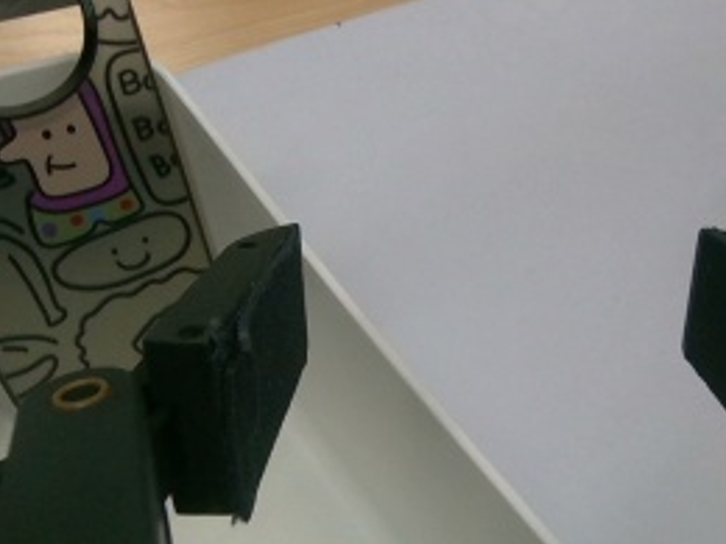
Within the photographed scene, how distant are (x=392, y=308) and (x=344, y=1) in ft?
0.906

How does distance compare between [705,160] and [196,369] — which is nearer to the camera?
[196,369]

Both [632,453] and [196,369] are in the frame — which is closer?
[196,369]

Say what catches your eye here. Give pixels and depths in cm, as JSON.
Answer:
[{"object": "card", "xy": [23, 205], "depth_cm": 20.3}]

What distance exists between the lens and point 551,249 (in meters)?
0.324

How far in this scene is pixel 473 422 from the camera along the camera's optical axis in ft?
0.867

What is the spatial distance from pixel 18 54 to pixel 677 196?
403mm

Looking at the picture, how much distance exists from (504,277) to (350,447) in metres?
0.130

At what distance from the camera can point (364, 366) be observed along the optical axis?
0.182 meters

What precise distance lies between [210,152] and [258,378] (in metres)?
0.140

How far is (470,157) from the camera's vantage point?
13.91 inches

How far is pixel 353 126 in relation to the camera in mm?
352

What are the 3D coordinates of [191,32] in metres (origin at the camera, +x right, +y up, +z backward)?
(-0.110, 0.157, -0.406)

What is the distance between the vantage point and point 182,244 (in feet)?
0.770

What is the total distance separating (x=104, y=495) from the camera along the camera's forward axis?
5.7cm

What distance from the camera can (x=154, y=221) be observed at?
22.6cm

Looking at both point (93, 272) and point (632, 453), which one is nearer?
point (93, 272)

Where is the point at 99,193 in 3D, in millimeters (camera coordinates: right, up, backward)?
(-87, 26, -213)
